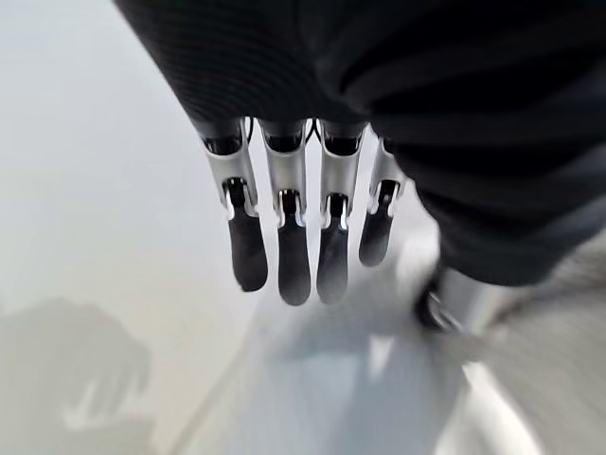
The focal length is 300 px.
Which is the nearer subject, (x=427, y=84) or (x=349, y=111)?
(x=427, y=84)

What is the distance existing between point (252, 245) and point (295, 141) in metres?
0.05

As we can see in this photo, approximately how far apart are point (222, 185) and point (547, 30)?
11.2 centimetres

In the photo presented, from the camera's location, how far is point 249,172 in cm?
12.7

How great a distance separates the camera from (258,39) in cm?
6.0

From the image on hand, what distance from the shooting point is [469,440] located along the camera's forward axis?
0.695 feet

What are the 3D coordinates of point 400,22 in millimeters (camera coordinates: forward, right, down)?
(48, 15, -36)

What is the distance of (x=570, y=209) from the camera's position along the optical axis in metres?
0.07

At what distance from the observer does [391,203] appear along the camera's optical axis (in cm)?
15.7

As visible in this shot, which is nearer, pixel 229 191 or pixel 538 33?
pixel 538 33

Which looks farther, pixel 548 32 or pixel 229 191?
pixel 229 191

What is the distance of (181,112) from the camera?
0.35 meters

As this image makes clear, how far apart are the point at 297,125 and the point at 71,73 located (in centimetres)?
38.4

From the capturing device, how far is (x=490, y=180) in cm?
6.4

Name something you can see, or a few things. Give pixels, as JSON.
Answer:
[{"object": "cloth", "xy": [359, 379]}]

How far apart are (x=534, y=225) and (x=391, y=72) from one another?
5.4 cm

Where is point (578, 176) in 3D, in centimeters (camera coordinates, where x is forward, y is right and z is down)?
(5.7, 5.2, -1.3)

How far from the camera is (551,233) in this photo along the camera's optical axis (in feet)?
0.25
